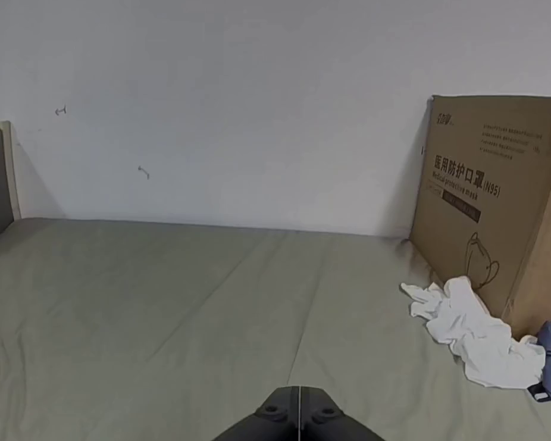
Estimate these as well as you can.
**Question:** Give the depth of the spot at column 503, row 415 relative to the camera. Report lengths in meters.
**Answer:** 0.381 m

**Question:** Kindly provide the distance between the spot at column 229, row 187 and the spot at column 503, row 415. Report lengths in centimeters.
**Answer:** 97.4 cm

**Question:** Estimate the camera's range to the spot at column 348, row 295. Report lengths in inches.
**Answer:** 28.6 in

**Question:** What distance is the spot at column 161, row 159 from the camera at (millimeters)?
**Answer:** 1090 mm

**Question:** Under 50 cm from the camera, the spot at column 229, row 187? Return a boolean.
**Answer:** false

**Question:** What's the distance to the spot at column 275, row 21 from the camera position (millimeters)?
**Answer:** 942 mm

